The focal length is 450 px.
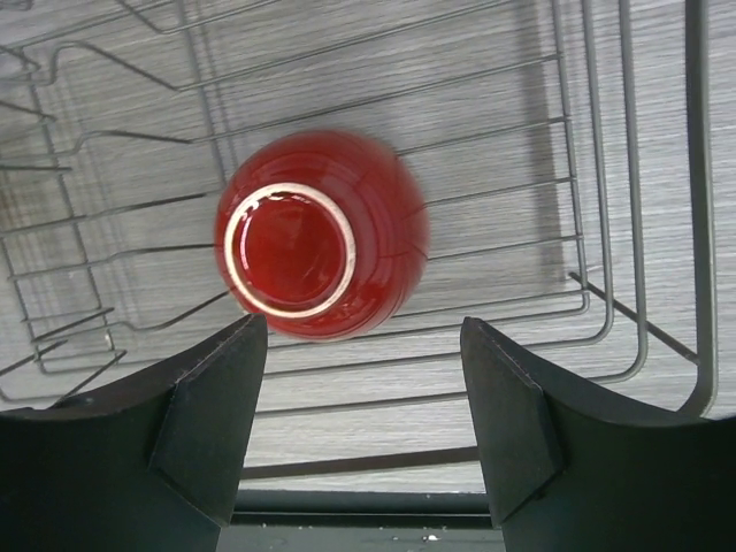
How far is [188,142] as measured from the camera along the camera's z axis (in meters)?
0.28

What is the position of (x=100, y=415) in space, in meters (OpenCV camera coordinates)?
(-0.038, 0.020, 0.063)

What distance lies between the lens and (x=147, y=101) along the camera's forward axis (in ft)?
0.92

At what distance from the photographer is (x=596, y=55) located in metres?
0.23

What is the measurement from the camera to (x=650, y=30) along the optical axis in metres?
0.23

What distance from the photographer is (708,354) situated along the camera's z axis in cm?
25.7

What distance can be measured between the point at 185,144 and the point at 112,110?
0.06 m

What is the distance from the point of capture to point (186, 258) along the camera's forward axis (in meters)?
0.30

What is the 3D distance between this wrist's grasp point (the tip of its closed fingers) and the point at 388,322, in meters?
0.14

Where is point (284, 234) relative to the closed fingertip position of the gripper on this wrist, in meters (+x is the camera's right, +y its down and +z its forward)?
(-0.034, -0.036, 0.043)

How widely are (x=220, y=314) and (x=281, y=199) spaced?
0.479 feet

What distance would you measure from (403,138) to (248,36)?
109 millimetres

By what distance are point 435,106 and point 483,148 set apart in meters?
0.04

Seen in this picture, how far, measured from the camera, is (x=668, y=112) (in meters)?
0.23

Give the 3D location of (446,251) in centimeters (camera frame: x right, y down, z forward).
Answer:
(4.6, -1.4, 27.1)

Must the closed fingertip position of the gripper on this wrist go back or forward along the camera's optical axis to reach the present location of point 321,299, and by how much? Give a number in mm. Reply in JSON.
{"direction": "forward", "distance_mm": 47}

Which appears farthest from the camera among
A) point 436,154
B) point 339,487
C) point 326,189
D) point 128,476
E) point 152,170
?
point 339,487

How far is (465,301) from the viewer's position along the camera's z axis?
0.28 metres

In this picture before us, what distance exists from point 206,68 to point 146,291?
15.4 centimetres

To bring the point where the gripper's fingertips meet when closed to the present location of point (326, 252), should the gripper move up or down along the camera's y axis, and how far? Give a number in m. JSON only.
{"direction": "up", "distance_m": 0.028}

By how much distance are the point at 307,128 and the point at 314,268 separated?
114 millimetres

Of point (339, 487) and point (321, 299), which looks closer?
point (321, 299)

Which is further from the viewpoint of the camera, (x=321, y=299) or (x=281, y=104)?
(x=281, y=104)

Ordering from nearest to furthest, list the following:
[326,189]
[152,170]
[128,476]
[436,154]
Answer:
[128,476]
[326,189]
[436,154]
[152,170]

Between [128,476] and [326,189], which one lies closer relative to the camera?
[128,476]

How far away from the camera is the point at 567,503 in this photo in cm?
7.1

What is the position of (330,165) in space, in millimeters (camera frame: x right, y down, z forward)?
(-17, -48, 197)
